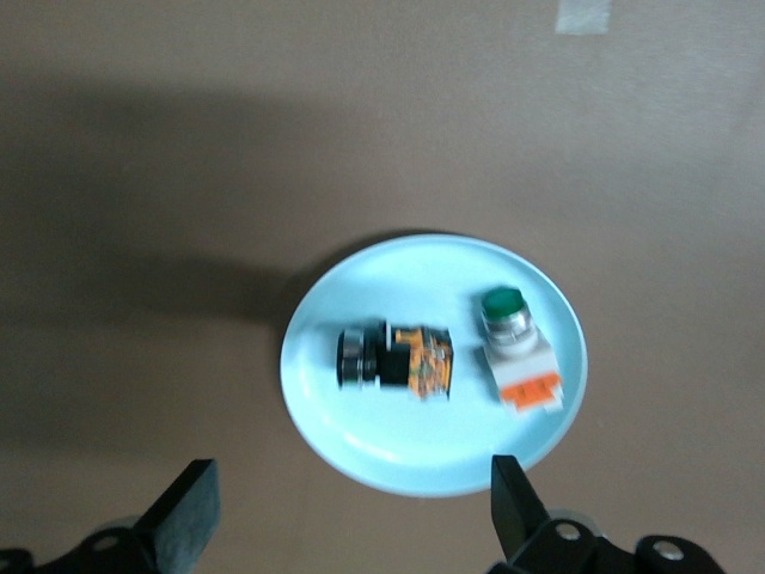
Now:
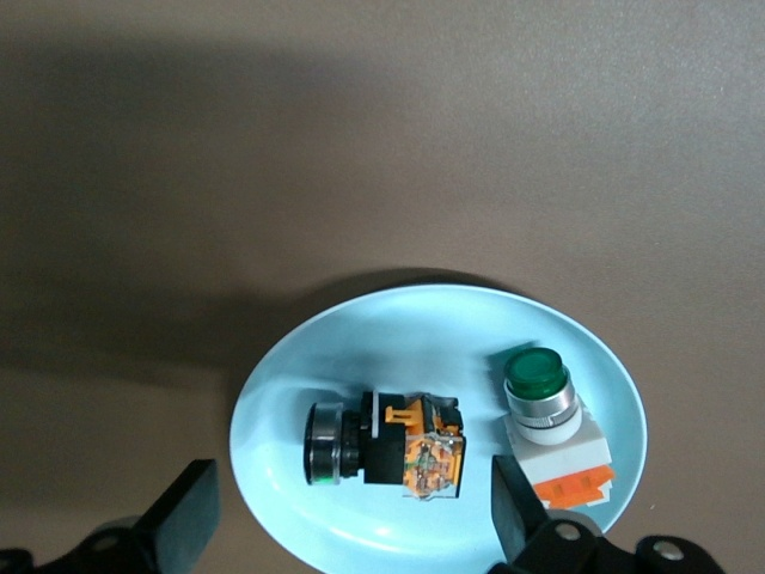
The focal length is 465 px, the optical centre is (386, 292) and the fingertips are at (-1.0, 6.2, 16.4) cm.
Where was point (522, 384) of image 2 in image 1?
[493, 311]
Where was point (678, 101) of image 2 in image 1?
[593, 112]
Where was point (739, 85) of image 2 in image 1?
[633, 102]
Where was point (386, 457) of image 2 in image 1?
[396, 366]
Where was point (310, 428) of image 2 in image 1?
[340, 346]
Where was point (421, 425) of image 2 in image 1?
[421, 342]
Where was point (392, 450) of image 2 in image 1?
[400, 361]
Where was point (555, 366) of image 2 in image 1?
[517, 298]
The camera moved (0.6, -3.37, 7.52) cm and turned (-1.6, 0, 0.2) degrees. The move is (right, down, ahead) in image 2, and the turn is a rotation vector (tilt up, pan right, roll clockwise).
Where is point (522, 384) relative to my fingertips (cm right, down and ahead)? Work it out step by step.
Same point in image 1: (493, 311)
Lens distortion: small
Without the rotation = (493, 311) rotated by (1.6, 0, -0.2) degrees = (493, 298)
Parallax in y = 298 - 384 = -86 px
Pixels from centre = 298 - 292 = 6 px
Depth = (focal length * move down - pixels from centre * move ahead) / parallax = (465 * (-3.37) - 6 * 7.52) / (-86) = (-1567.05 - 45.12) / (-86) = -1612.17 / (-86) = 18.7 cm
Right of the camera = (x - centre x) * depth / focal length = (522 - 386) * 18.7 / 465 = 5.5 cm
Down from the camera = (y - centre y) * depth / focal length = (384 - 292) * 18.7 / 465 = 3.7 cm
Offset = (right, down, depth) - fingertips = (5.5, 3.7, 18.7) - (-1.0, 6.2, 16.4) = (6.5, -2.5, 2.3) cm
If I closed now, would that point be between the fingertips? no
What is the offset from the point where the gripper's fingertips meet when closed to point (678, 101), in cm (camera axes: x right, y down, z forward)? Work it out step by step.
Same point in image 1: (593, 112)
Lens distortion: small
Without the rotation = (593, 112) rotated by (1.6, 0, -0.2) degrees = (595, 96)
Parallax in x = 595 - 678 = -83 px
Pixels from centre = 595 - 386 = 209 px
Depth = (focal length * move right - pixels from centre * move ahead) / parallax = (465 * 0.6 - 209 * 7.52) / (-83) = (279 - 1571.68) / (-83) = -1292.68 / (-83) = 15.6 cm
Right of the camera ≈ 10.0 cm
Down from the camera ≈ -6.5 cm
Offset = (right, down, depth) - fingertips = (10.0, -6.5, 15.6) - (-1.0, 6.2, 16.4) = (11.0, -12.7, -0.8) cm
If I closed now, would that point be between the fingertips? no
